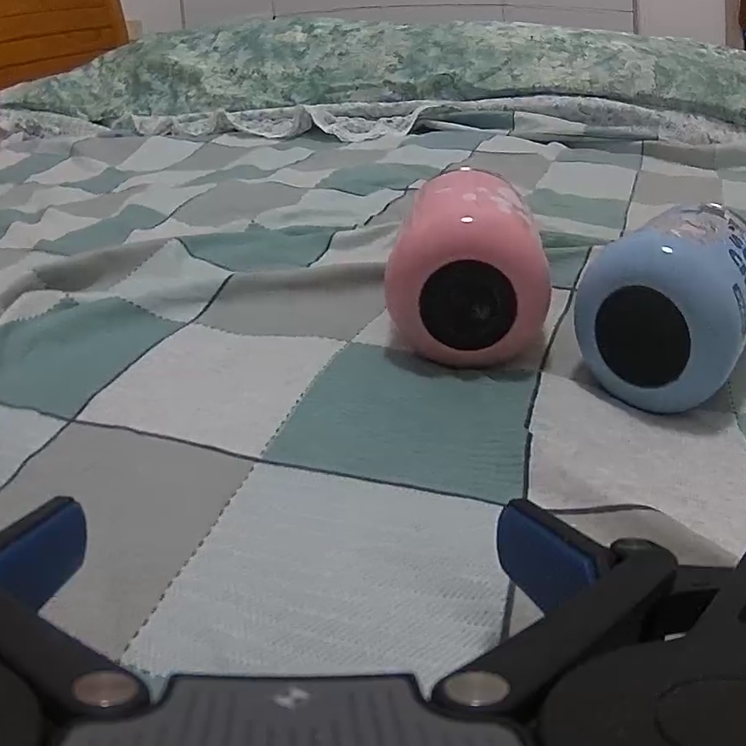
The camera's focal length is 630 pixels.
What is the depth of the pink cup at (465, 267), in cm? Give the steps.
True size ≈ 7.9 cm
Edges: (396, 245), (551, 296)
Size in pixels = √((551 − 396)² + (296 − 245)²) = 163 px
Distance from the camera = focal length × true size / size in pixels = 630 × 7.9 / 163 = 30.5 cm
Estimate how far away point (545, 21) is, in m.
1.741
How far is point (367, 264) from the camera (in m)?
0.408
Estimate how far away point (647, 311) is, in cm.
23.8
